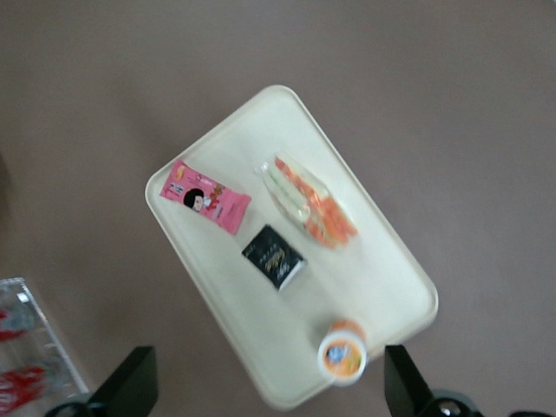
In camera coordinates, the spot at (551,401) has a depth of 17.6 in.
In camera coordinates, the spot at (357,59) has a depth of 21.0 in.
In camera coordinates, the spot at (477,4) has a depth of 19.8 in.
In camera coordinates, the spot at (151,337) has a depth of 22.5 in.
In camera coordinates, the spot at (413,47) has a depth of 20.4 in.
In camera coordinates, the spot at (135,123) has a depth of 23.8 in.
